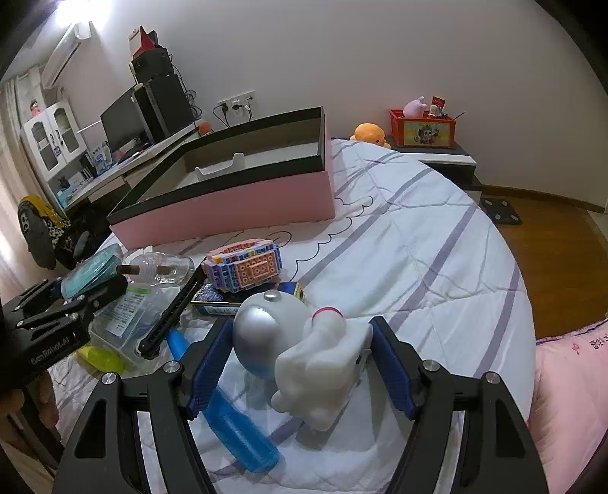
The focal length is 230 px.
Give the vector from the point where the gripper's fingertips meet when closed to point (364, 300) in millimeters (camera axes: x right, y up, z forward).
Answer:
(38, 13, 5)

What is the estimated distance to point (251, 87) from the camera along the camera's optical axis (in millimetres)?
1044

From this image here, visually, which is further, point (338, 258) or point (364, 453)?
point (338, 258)

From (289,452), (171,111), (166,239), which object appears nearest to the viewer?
(289,452)

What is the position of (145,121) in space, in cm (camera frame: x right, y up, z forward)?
(-83.2, 75.8, 90.1)

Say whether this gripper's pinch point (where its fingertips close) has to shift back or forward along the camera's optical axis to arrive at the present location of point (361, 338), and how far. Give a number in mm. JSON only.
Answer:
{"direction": "back", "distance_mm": 33}

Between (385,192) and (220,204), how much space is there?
15.4cm

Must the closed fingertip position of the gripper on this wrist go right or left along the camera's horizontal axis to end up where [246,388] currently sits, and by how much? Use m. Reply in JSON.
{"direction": "left", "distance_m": 0.030}

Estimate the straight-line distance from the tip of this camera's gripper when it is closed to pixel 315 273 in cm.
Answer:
4.2

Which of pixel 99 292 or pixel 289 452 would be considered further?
pixel 99 292

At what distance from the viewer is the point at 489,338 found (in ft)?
0.31

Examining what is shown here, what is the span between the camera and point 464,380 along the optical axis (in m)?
0.06

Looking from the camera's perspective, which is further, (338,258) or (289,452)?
(338,258)

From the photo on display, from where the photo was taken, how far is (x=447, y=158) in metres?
0.84

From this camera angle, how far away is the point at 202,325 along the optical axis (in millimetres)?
150

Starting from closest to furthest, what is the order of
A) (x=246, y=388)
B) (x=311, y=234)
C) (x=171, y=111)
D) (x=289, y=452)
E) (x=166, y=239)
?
(x=289, y=452) < (x=246, y=388) < (x=311, y=234) < (x=166, y=239) < (x=171, y=111)

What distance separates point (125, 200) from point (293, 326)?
1.014 ft

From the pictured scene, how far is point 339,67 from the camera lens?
89.8 centimetres

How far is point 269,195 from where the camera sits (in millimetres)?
188

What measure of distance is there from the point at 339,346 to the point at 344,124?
1342mm

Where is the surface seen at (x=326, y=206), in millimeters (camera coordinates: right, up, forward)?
(23, 45, 190)

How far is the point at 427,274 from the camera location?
13.4 cm

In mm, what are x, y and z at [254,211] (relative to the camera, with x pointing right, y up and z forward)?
(-39, 43, 201)

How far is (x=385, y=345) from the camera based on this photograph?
87 millimetres

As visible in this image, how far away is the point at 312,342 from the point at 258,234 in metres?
0.14

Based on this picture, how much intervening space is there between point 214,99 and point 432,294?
151.5 centimetres

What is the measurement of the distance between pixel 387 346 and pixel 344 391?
2.5 cm
